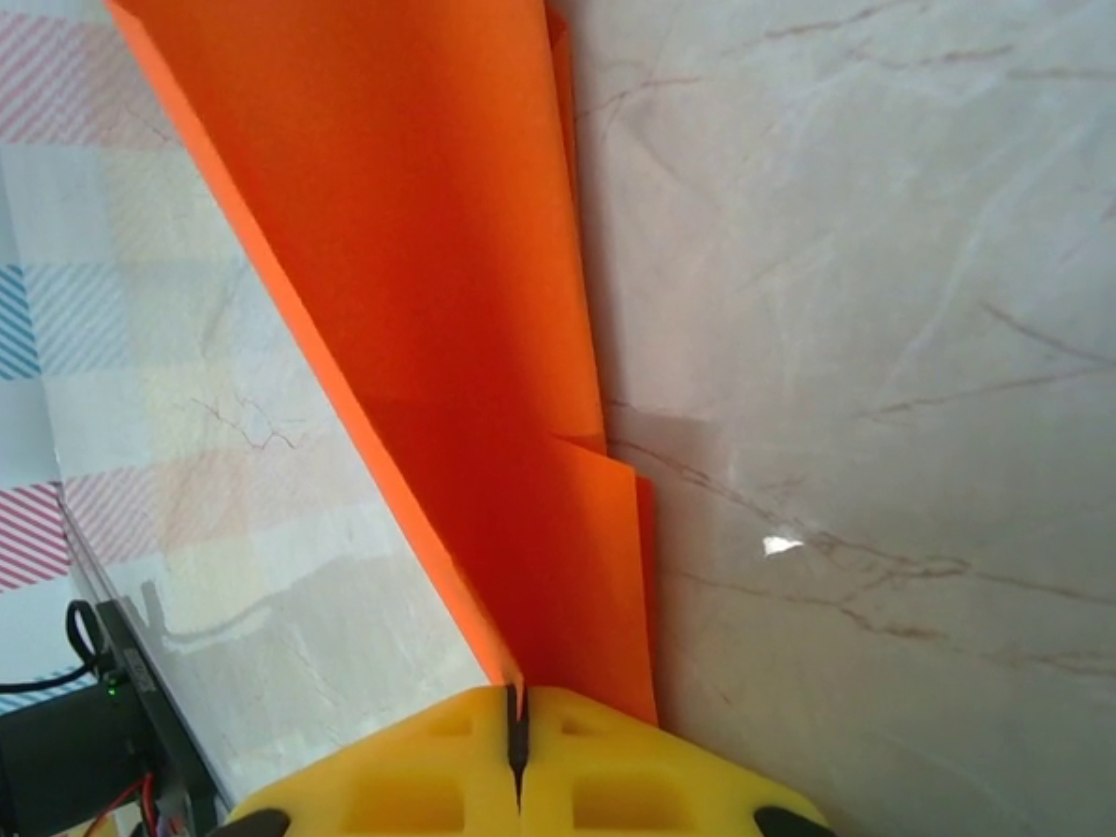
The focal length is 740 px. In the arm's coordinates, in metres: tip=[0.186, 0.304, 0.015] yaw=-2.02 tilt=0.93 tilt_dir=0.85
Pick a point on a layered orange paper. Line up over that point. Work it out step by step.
Layered orange paper: at (422, 281)
Spot straight below the gripper: (560, 708)
Gap right in the picture ≈ -0.014 m
Gap up in the picture ≈ 0.054 m
Picture right, in the arm's axes = (cos(yaw), sin(yaw)) = (cos(-2.02), sin(-2.02)) = (-0.434, -0.901)
Picture up, in the arm's axes = (-sin(yaw), cos(yaw)) = (0.901, -0.434)
Move = gap right · picture right + gap up · picture up = -0.014 · (-0.434, -0.901) + 0.054 · (0.901, -0.434) = (0.055, -0.011) m
Goal = tip + move = (0.186, 0.304) + (0.055, -0.011) = (0.241, 0.293) m
Distance to move = √(0.055² + (-0.011)²) = 0.056 m
Already lined up (within 0.02 m)? 0.056 ≥ 0.02, so no
